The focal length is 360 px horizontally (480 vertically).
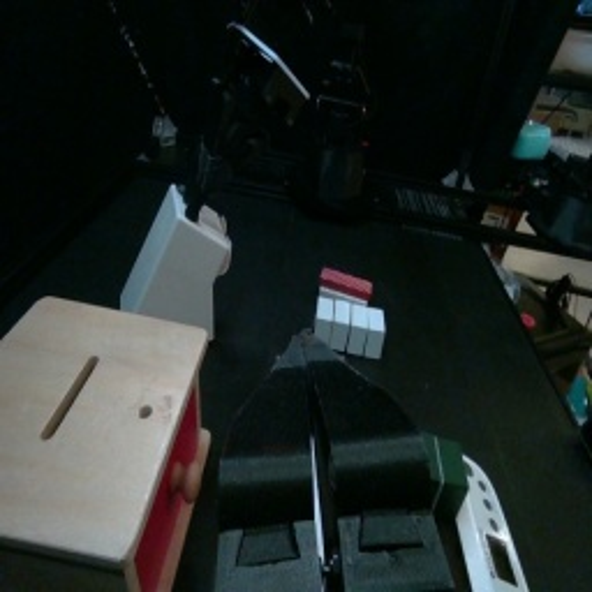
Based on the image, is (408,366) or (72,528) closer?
(72,528)

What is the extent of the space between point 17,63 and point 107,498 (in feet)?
1.605

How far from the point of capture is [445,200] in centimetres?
80.3

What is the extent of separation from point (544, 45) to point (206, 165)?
73.9 cm

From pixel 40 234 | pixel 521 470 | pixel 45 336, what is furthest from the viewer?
pixel 40 234

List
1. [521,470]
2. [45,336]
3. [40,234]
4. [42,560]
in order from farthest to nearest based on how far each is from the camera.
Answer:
[40,234]
[521,470]
[45,336]
[42,560]

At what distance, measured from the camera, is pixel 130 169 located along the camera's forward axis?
712mm

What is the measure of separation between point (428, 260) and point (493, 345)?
171mm

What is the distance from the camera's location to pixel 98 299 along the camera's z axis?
464 millimetres

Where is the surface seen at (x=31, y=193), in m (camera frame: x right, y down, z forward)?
(-0.371, -0.111, 0.501)

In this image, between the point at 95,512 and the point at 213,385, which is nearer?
the point at 95,512

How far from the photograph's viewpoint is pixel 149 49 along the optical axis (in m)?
0.769

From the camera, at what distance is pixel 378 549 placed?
7.0 centimetres

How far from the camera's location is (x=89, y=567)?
0.565 ft

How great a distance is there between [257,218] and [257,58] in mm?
340

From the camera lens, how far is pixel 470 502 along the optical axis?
30.2cm

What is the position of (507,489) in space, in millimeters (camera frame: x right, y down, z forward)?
(204, 138, 347)

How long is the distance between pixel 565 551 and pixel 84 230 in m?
0.667

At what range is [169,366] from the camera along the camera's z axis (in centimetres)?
25.0

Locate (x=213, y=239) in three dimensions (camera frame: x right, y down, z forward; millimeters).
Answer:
(-84, -45, 366)

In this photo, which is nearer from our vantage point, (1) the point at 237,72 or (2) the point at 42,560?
(2) the point at 42,560

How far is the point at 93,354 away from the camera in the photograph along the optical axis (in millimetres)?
248

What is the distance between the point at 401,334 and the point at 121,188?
0.533 metres
